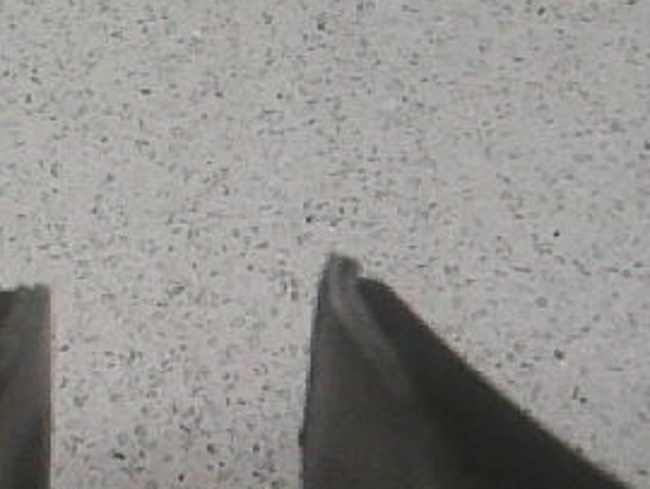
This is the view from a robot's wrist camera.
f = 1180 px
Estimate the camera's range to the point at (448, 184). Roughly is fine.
32 centimetres

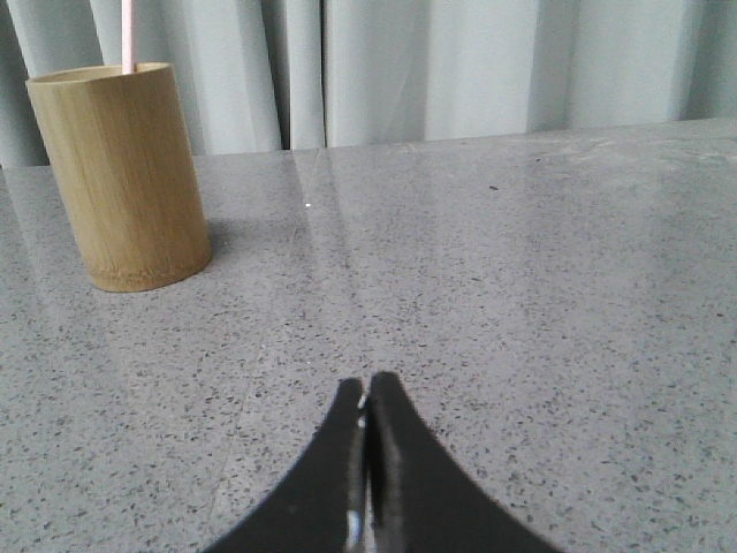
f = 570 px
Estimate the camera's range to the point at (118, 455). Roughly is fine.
23 centimetres

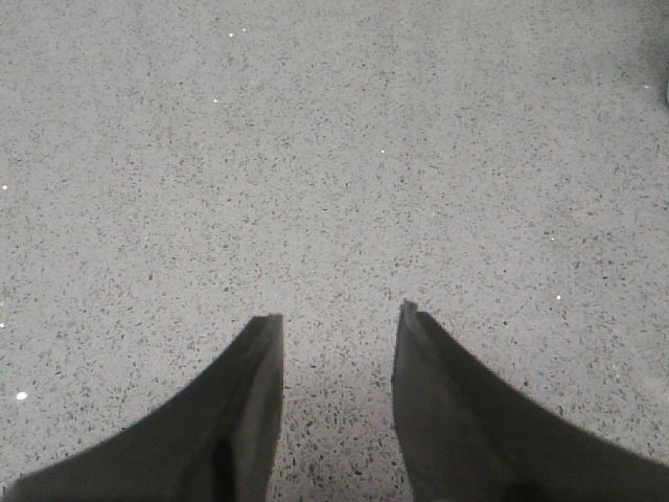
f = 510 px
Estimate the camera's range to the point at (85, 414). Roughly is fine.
27 centimetres

